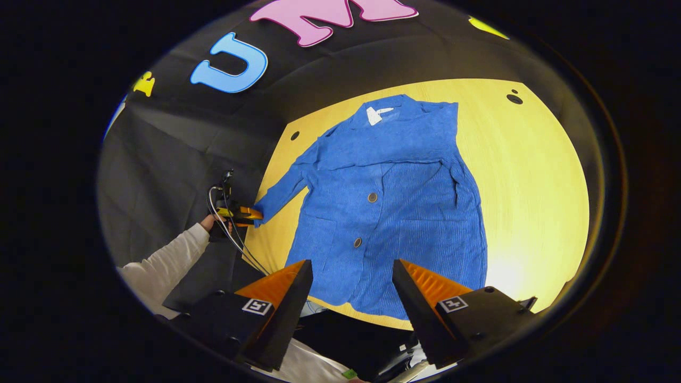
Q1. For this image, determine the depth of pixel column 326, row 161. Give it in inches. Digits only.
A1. 19.1

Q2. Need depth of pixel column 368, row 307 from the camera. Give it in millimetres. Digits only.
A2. 262

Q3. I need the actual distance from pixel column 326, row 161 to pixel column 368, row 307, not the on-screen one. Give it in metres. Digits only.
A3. 0.435

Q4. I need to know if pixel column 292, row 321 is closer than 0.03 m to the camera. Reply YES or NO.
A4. NO

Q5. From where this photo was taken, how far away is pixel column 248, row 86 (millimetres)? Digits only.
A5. 455

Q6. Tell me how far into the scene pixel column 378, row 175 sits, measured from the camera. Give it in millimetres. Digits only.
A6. 372

